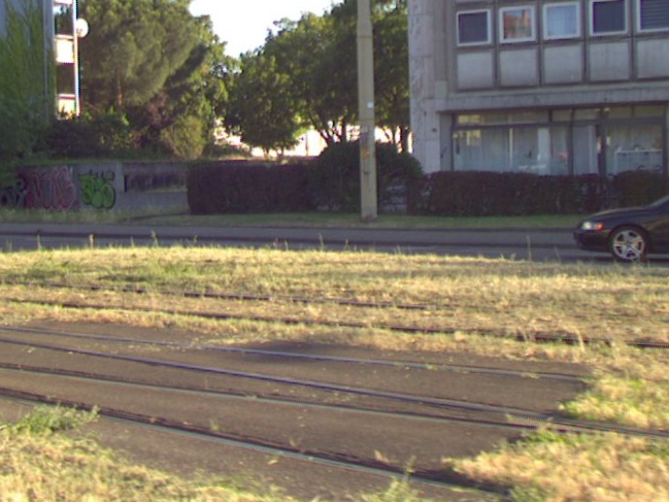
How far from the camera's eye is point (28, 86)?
4553 cm

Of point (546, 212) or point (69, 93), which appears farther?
point (69, 93)

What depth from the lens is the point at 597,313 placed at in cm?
1016

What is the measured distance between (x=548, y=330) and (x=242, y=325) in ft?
8.86

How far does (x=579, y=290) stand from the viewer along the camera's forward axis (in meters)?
11.7

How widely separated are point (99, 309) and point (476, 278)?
4.78 meters

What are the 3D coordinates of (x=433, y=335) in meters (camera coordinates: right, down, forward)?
(0.80, 0.68, 8.89)

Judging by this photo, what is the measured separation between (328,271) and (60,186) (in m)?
27.1

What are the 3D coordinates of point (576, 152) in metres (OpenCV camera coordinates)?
(8.20, -3.37, 36.69)

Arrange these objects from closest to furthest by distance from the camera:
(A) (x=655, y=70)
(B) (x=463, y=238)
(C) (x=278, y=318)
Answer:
(C) (x=278, y=318)
(B) (x=463, y=238)
(A) (x=655, y=70)

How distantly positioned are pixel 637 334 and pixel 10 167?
106ft

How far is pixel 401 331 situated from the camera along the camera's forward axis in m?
9.18

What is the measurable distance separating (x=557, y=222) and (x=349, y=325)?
1614 cm

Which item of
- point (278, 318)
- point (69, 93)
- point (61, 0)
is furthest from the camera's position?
point (69, 93)

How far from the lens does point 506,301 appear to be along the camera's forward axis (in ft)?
36.5

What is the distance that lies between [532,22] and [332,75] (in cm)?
2052

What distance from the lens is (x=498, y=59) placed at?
35921 mm

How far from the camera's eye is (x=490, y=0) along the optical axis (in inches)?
1409

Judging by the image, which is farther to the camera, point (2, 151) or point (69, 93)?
point (69, 93)

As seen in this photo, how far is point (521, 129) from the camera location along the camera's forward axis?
122ft

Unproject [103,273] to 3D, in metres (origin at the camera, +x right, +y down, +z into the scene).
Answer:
(-3.26, 0.32, 14.22)

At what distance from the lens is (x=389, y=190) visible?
29.8 metres

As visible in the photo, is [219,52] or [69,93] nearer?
[69,93]
